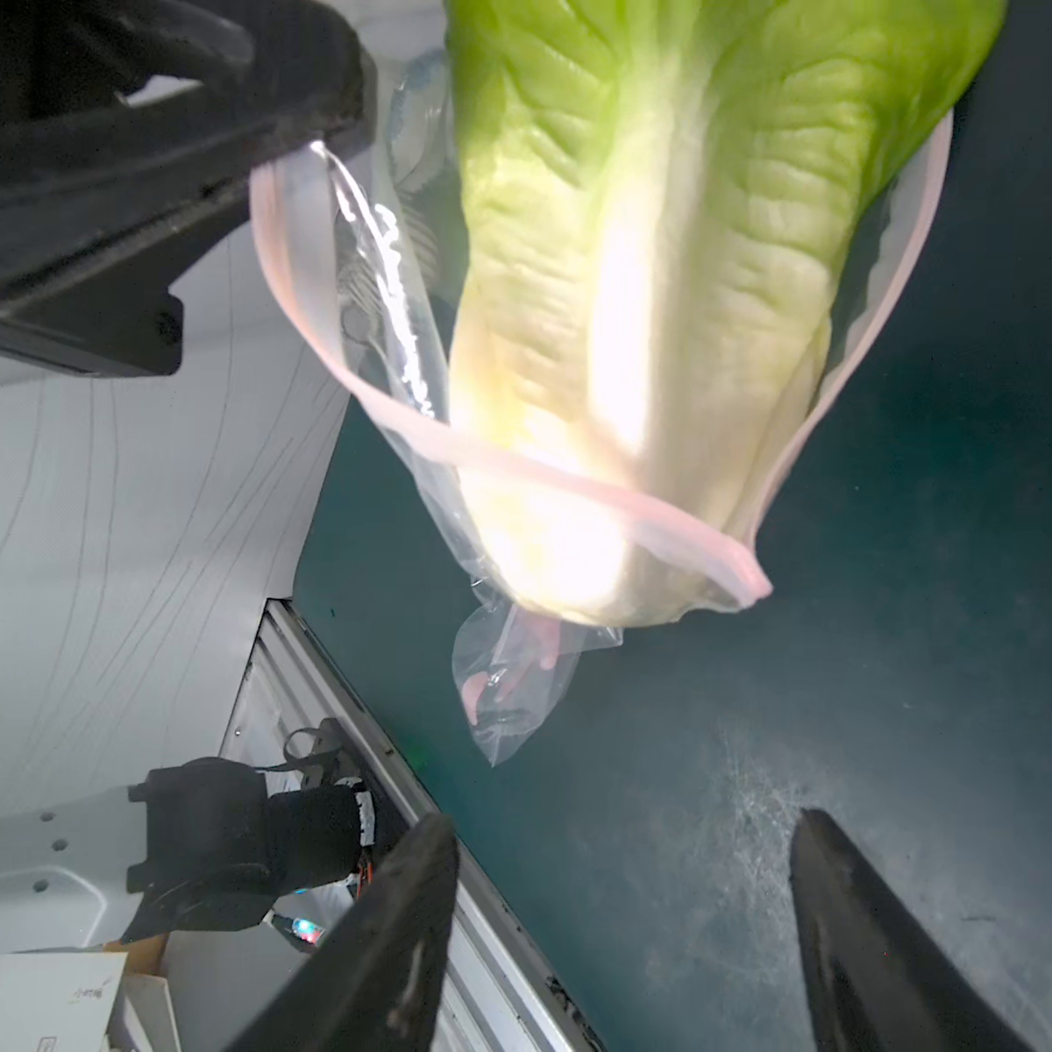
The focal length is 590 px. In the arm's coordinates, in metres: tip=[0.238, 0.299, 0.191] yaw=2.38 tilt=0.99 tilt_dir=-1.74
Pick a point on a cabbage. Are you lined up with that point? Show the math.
Cabbage: pixel (684, 140)
Going straight down, the gripper lands at: (921, 774)
Offset right in the image: about 0.027 m (as if seen from straight overhead; perspective puts the point's pixel left of the landing spot)
Offset up in the image: about 0.108 m
Image right, in the arm's axes = (cos(yaw), sin(yaw)) = (cos(2.38), sin(2.38)) = (-0.724, 0.690)
Image up, in the arm's axes = (-sin(yaw), cos(yaw)) = (-0.690, -0.724)
Move = offset right * image right + offset up * image up = 0.027 * (-0.724, 0.690) + 0.108 * (-0.690, -0.724) = (-0.094, -0.060) m
Goal = tip + move = (0.238, 0.299) + (-0.094, -0.060) = (0.144, 0.239) m
Distance to move = sqrt((-0.094)^2 + (-0.060)^2) = 0.112 m
Lined up (within 0.02 m)? 0.112 >= 0.02, so no
